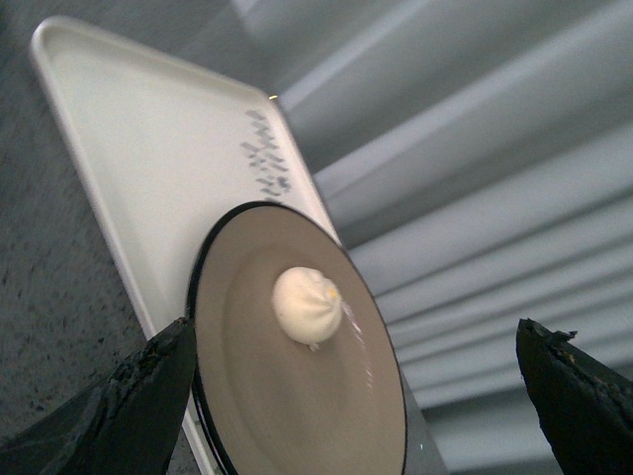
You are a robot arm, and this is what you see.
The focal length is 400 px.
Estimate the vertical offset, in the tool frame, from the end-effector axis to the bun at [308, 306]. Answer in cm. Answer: 10.6 cm down
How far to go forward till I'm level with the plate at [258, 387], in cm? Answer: ~8.9 cm
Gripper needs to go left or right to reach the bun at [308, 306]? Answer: Left
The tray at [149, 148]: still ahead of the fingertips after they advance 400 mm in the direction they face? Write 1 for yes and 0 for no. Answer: 0
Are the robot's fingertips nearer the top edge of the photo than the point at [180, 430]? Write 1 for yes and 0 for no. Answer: 1
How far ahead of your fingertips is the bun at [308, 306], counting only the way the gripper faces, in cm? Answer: ~14.0 cm
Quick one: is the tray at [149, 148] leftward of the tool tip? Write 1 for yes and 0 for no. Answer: 1
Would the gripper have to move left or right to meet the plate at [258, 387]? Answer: Left
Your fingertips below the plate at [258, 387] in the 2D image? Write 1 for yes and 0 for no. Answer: 0
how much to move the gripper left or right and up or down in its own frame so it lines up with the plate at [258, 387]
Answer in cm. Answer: 4.4 cm left, 12.9 cm down
